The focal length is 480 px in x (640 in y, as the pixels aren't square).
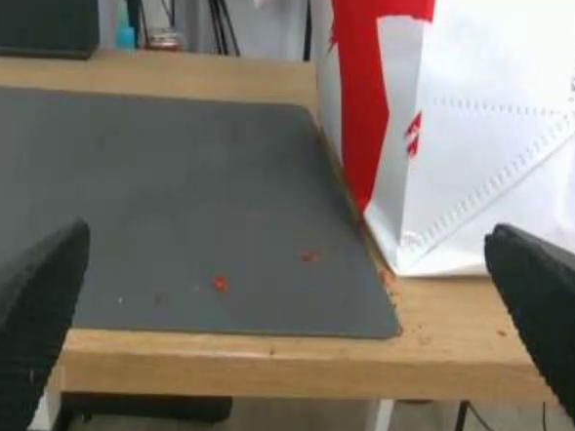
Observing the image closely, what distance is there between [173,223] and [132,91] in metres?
0.340

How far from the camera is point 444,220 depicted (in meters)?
0.324

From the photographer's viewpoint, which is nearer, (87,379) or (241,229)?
(87,379)

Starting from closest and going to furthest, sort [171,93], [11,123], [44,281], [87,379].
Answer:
[44,281], [87,379], [11,123], [171,93]

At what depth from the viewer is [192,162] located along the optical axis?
1.514 feet

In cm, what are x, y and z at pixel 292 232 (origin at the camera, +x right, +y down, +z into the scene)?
(0.3, 1.0, 36.8)

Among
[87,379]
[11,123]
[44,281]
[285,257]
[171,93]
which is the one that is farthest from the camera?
[171,93]

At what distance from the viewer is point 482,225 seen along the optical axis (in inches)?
12.80

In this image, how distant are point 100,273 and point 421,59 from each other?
225 mm

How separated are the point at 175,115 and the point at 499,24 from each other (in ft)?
1.273

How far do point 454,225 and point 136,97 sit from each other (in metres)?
0.445

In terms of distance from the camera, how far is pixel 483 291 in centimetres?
33.4

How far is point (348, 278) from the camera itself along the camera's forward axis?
0.325 meters

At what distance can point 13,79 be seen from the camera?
622 mm

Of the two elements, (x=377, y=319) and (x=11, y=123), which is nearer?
(x=377, y=319)

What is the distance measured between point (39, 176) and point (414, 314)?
0.320 m

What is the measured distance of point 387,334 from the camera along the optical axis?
28.1 cm

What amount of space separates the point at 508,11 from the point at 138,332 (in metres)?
0.254

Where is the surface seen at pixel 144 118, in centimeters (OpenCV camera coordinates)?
(-17.2, -8.7, 55.7)

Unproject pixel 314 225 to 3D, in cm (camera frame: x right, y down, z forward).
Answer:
(2.1, 0.6, 38.1)

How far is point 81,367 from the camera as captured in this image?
0.244 meters

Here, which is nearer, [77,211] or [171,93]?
[77,211]

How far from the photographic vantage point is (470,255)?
1.085ft
